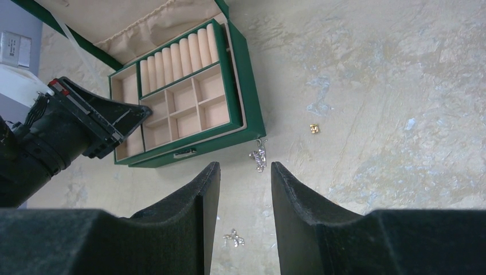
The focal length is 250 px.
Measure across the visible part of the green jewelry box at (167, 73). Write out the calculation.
Real span ~ 23.7 cm
Endpoints: (110, 90), (247, 51)
Apparent span = sqrt((247 - 110)**2 + (90 - 51)**2) = 142 px
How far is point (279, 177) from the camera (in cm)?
11.3
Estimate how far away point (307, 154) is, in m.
0.347
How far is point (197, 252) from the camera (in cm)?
8.0
